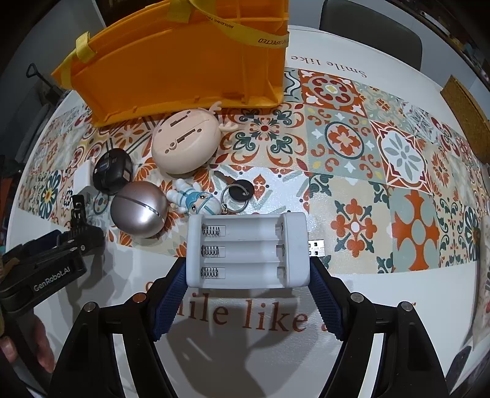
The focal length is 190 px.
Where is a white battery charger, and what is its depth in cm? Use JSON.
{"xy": [244, 250], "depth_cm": 11.4}
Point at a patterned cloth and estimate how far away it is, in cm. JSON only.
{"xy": [385, 183], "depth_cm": 16.4}
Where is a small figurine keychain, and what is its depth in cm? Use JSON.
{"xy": [191, 199], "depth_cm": 14.0}
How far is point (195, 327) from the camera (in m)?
0.134
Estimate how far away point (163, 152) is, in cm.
14.7
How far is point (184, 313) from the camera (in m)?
0.138
